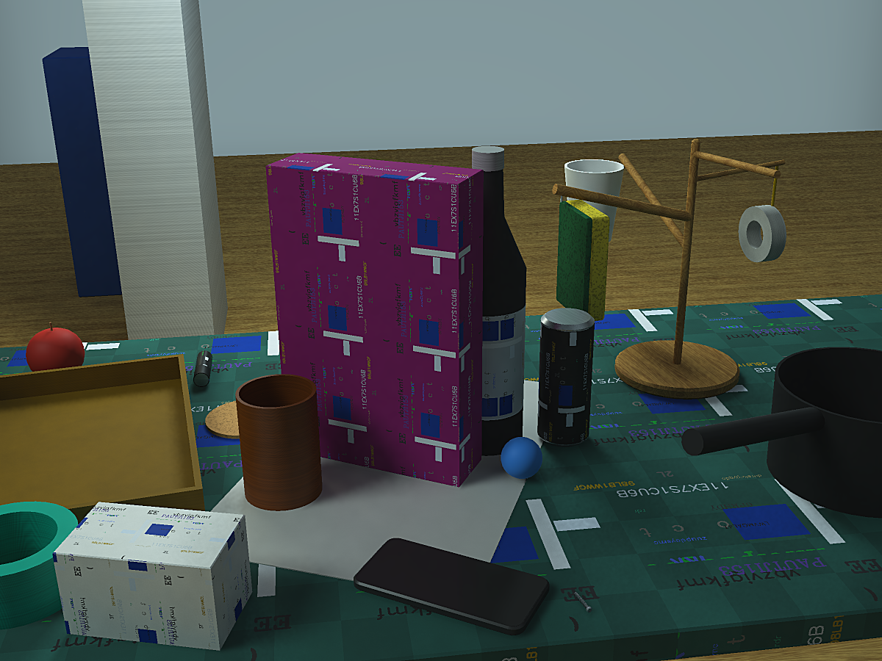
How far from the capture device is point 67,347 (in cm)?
117.3

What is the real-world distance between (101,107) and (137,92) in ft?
0.310

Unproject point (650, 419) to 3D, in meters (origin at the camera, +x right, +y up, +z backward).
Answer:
(0.224, -0.095, -1.094)

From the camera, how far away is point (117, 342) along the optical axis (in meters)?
1.303

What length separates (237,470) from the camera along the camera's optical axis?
3.284ft

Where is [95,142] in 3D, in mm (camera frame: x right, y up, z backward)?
(-1084, 588, -3198)

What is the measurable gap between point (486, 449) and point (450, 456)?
0.072 meters

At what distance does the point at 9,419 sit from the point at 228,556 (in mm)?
459

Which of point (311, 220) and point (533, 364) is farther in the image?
point (533, 364)

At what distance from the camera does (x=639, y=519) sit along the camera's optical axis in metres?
0.914

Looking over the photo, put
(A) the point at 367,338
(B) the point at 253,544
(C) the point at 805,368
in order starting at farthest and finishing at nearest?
(C) the point at 805,368
(A) the point at 367,338
(B) the point at 253,544

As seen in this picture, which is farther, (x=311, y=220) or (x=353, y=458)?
(x=353, y=458)

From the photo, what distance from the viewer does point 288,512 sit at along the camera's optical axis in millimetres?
929

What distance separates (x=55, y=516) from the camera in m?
0.839

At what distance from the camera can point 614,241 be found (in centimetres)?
390.0

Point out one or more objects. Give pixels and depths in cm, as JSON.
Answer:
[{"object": "ball", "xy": [521, 457], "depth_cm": 95.7}]

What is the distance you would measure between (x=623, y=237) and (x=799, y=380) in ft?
9.718

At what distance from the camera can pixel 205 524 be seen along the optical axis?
780mm
